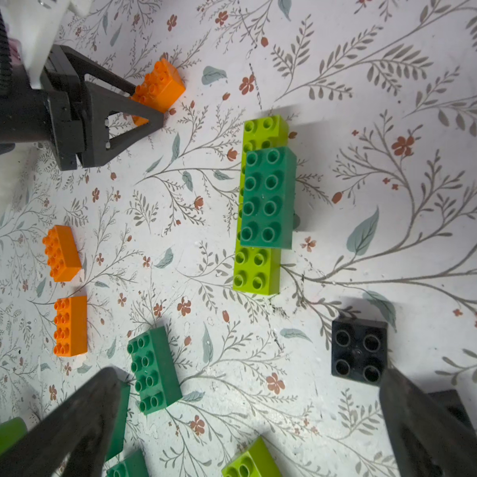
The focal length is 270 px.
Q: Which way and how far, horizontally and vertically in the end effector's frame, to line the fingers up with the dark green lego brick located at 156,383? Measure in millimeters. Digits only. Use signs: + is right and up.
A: (-86, -133)
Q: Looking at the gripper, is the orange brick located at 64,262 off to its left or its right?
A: left
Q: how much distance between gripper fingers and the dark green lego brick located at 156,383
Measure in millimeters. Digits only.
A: 185
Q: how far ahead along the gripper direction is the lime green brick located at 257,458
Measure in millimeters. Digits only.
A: 43
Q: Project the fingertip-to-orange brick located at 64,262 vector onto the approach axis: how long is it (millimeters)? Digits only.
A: 220
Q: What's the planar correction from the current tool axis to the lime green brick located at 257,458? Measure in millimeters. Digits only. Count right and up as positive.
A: (4, -136)
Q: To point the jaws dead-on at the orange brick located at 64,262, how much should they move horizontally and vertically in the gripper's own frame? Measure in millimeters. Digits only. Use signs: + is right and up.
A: (-237, -92)
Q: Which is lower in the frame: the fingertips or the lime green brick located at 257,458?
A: the lime green brick located at 257,458
